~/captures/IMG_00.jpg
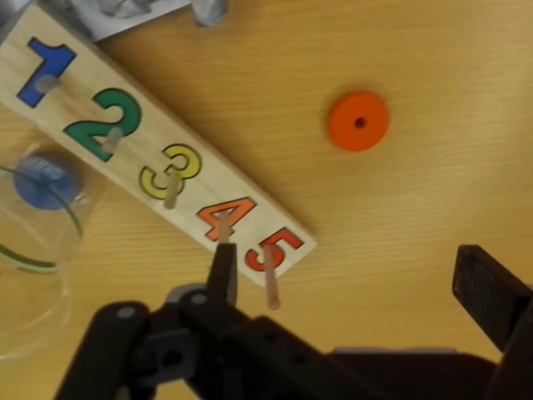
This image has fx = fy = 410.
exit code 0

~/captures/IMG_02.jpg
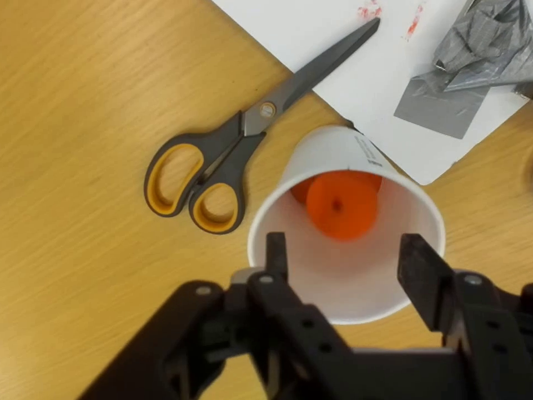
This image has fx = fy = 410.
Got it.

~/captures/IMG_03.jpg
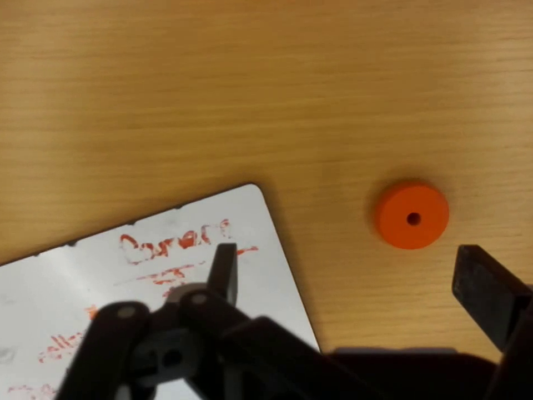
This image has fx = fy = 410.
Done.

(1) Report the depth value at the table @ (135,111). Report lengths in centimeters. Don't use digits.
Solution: twenty centimetres
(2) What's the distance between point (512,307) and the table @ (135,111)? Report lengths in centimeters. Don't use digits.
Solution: eighteen centimetres
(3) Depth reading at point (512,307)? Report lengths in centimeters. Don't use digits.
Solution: twelve centimetres
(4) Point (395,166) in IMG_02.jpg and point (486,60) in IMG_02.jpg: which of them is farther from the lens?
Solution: point (395,166) in IMG_02.jpg
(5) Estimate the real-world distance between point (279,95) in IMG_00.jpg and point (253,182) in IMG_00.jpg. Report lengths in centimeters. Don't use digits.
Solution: six centimetres
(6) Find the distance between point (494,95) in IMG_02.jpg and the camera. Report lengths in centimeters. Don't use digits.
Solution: twenty-five centimetres
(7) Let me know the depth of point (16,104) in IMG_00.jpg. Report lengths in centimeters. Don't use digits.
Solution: twenty-two centimetres
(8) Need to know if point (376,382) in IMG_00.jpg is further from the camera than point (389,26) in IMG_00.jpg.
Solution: no
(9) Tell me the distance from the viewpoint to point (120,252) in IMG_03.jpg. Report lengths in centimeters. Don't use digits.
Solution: twenty-two centimetres
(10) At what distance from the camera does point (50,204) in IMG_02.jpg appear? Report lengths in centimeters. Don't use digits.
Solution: thirty-three centimetres
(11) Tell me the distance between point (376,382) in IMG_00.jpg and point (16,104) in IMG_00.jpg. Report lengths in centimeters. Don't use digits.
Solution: twenty-two centimetres
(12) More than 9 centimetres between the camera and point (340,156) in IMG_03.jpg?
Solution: yes
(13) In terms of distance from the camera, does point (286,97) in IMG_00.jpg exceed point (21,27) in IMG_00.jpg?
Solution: yes
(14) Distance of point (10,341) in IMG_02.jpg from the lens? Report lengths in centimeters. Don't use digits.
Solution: forty-one centimetres
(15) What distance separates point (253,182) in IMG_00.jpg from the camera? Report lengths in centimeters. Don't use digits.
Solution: twenty-six centimetres
